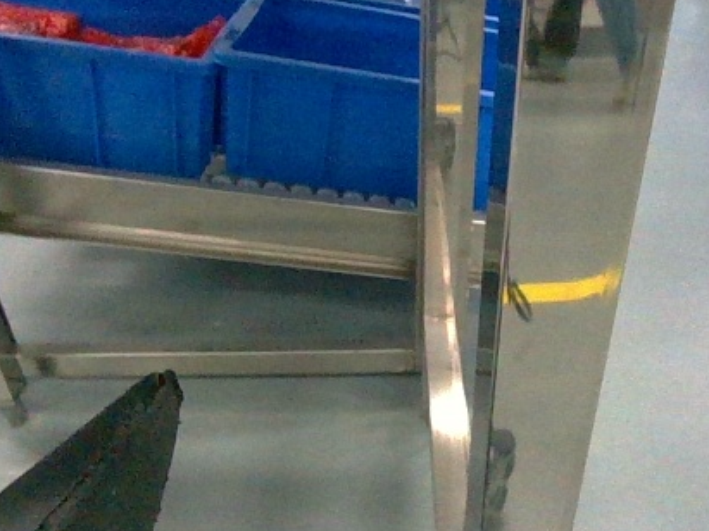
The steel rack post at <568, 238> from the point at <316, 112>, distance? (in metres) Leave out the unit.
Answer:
0.704
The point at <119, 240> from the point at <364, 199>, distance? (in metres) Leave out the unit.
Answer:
0.335
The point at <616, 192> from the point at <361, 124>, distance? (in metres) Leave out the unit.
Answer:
0.710
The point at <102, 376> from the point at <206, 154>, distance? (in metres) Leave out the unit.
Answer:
0.382
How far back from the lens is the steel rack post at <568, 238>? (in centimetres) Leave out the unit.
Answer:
21.1
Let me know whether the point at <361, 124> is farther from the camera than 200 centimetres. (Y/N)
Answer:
N
